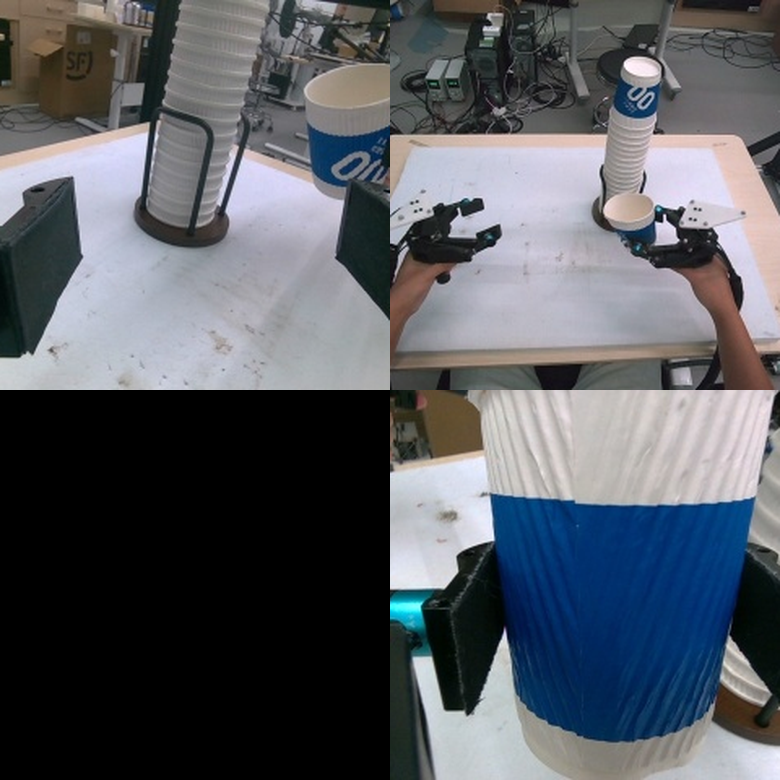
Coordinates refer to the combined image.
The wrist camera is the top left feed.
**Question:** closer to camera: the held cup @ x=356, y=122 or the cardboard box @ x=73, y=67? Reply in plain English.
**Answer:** The nearer one is the held cup.

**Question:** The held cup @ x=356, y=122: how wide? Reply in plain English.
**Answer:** roughly 6 cm

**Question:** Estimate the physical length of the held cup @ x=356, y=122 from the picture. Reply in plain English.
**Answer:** My estimate is 11 cm.

